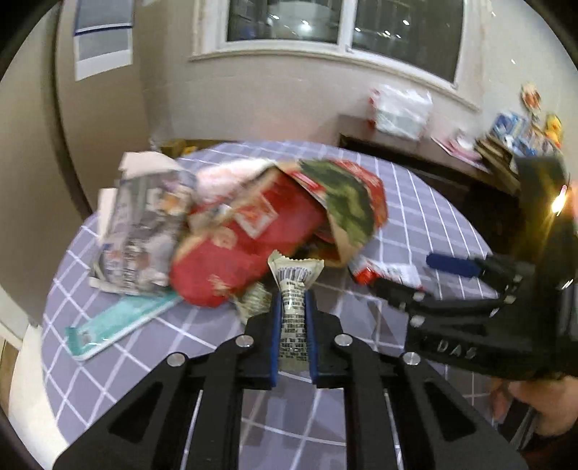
Question: Check whether the big red bag located at x=246, y=246 lies at a greater depth than the spot at x=387, y=156. Reply YES or NO.
Answer: NO.

Question: am i right that the silver-green snack wrapper located at x=294, y=277 is further from camera than the spot at x=432, y=84
Reply YES or NO.
Answer: NO.

Question: At what distance from the camera does the teal card located at x=119, y=322 appear, in centimetres?
Answer: I'd estimate 12.3 centimeters.

Question: depth of the spot at x=169, y=299
(in centimetres)
Answer: Around 14.9 centimeters.

